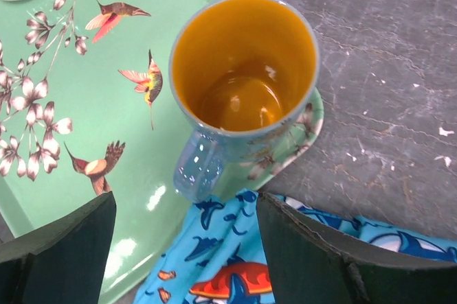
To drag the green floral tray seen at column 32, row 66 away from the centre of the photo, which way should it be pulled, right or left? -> Left
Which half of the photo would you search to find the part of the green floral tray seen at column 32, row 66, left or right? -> Left
